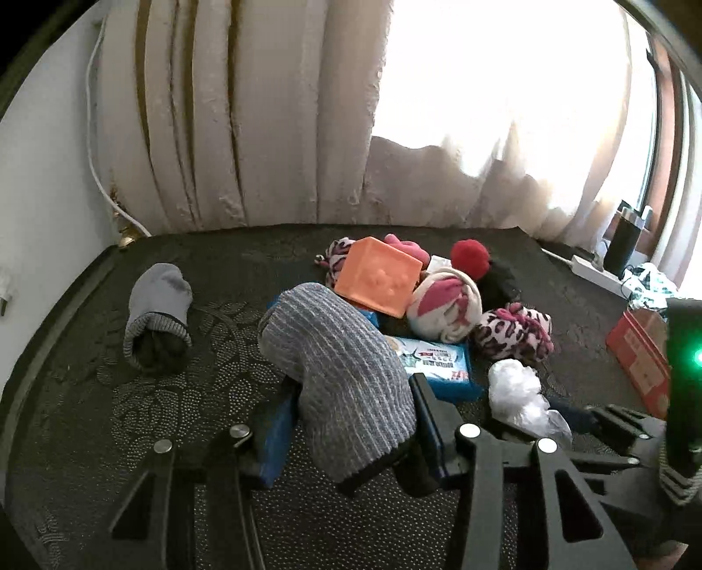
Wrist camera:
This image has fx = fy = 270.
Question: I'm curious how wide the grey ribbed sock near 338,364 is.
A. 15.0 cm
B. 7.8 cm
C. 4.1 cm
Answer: C

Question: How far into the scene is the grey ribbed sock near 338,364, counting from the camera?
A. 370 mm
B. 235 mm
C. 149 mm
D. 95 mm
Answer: D

